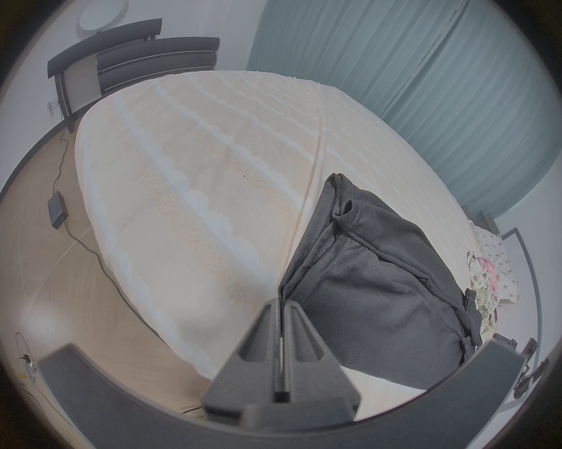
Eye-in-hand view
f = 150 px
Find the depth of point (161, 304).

I'd estimate 7.8 cm.

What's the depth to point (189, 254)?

Close to 9.6 cm.

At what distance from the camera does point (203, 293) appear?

Estimated at 8.8 cm.

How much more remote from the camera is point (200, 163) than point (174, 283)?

Approximately 4.8 cm.

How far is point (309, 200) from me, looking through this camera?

About 15.5 cm from the camera.

